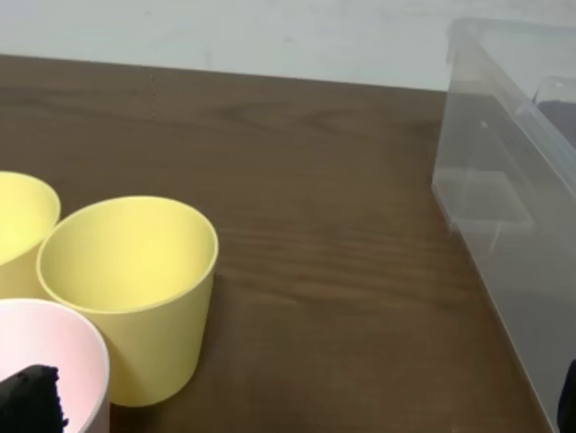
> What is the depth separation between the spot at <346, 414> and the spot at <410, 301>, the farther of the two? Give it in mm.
68 mm
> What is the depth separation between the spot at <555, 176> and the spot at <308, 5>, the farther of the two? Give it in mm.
310 mm
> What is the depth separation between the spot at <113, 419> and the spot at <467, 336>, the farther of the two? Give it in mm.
62 mm
